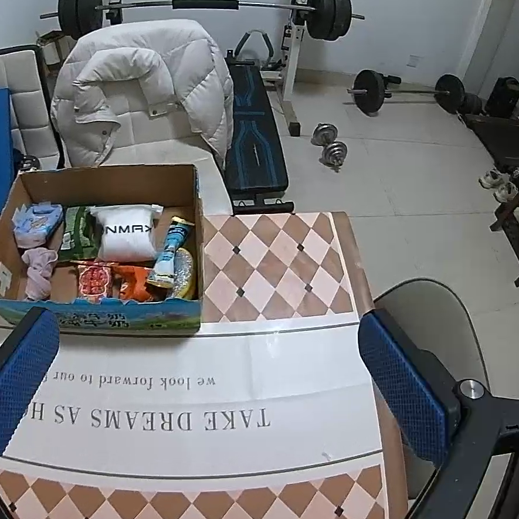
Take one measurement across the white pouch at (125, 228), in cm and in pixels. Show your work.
True span ≈ 9.8 cm
Opposite edges: (125, 204), (125, 261)
Span in pixels = 261 − 204 = 57 px
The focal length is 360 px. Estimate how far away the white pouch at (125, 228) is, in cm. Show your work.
Depth = focal length × true span / span in pixels = 360 × 9.8 / 57 = 61.9 cm
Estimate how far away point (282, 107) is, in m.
2.08
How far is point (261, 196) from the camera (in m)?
1.64
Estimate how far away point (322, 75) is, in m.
2.29
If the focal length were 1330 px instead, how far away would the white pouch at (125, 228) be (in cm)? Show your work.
Depth = focal length × true span / span in pixels = 1330 × 9.8 / 57 = 228.7 cm
